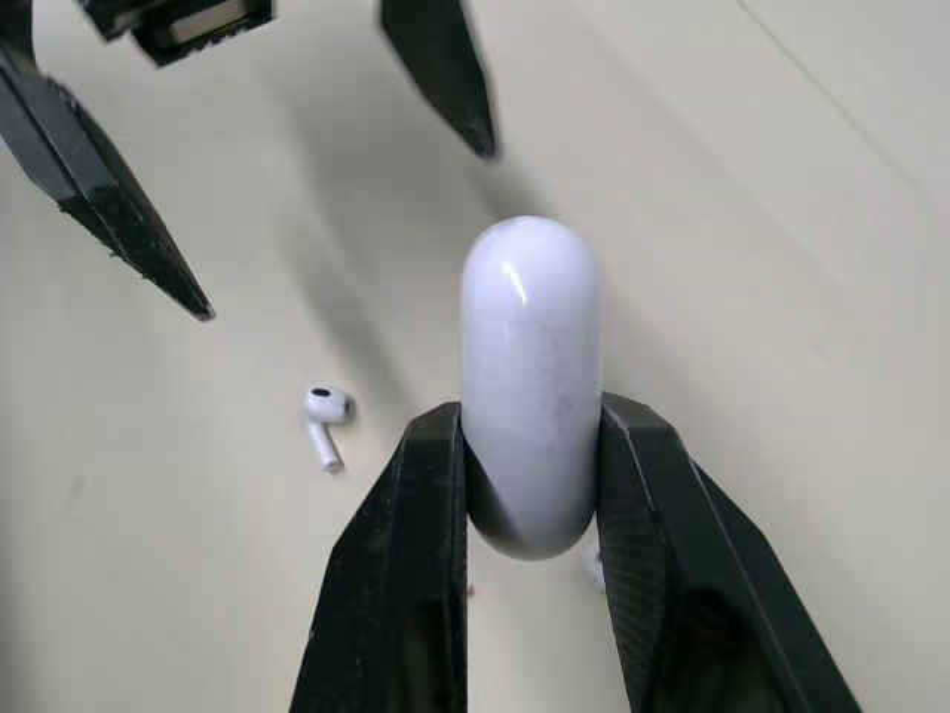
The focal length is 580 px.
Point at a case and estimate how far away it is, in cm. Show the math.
Pixel: (530, 373)
Opposite edges: (531, 217), (531, 559)
Size in pixels = 559 - 217 = 342 px
Real size ~ 4.9 cm
Distance from the camera = focal length * real size / size in pixels = 580 * 4.9 / 342 = 8.3 cm
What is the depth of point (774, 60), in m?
0.253
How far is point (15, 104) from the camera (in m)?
0.107
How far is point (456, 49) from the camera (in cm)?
14.1
